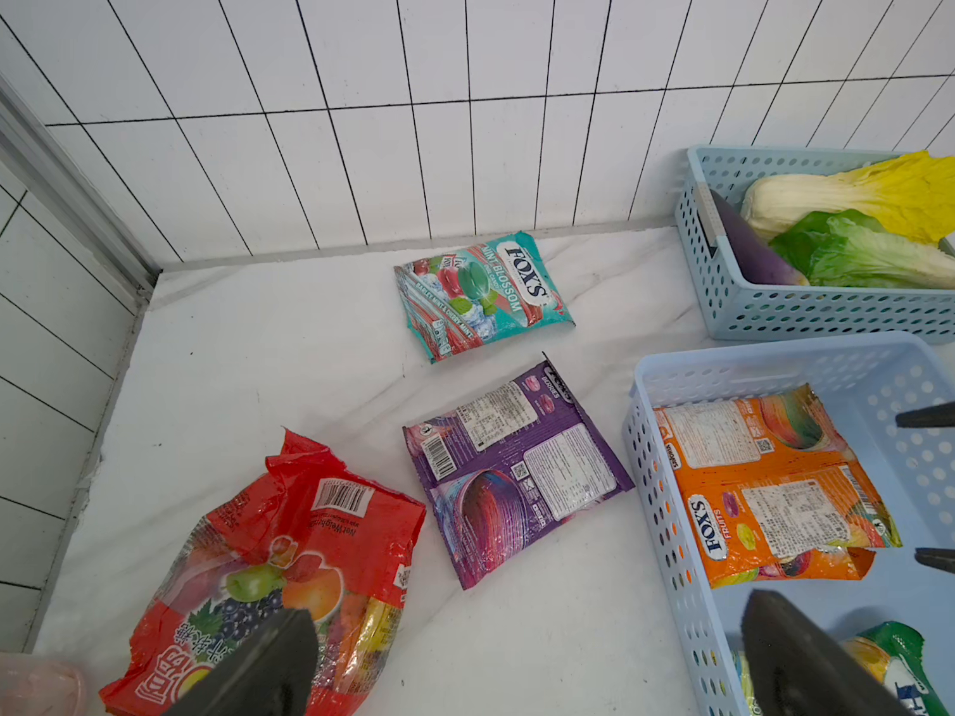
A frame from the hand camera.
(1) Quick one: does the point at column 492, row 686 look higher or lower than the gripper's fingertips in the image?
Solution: lower
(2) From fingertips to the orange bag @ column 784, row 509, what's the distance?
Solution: 11.9 in
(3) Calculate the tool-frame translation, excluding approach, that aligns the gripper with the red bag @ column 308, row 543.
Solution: left by 5.1 in, down by 5.1 in
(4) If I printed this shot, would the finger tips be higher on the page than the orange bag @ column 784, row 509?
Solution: no
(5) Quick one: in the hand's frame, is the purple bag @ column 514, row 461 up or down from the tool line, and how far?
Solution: down by 4.8 in
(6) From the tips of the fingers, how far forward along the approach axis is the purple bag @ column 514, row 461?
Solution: 8.6 in
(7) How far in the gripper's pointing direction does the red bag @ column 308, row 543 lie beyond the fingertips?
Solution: 5.6 in
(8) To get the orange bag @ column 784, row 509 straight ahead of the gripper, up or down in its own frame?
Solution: down
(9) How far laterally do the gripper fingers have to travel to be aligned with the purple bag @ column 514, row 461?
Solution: right by 0.3 in
